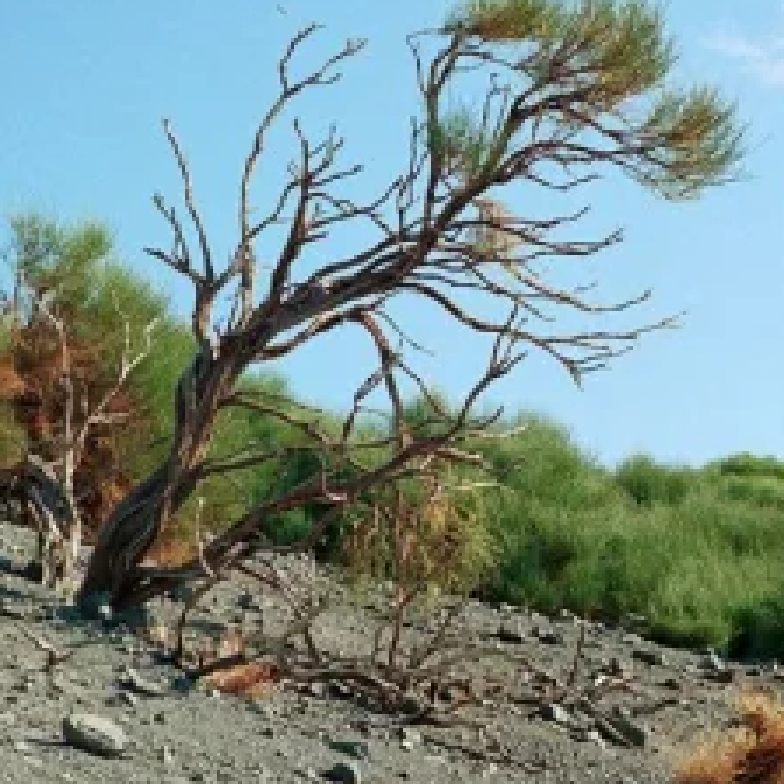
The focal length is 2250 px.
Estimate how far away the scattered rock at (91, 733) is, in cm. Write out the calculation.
Endpoints: (62, 723), (128, 745)
Actual span ~ 24.1 cm
Span in the image = sqrt((128 - 62)**2 + (745 - 723)**2) = 70 px
Depth = focal length * actual span / span in the image = 2250 * 24.1 / 70 = 774.6 cm
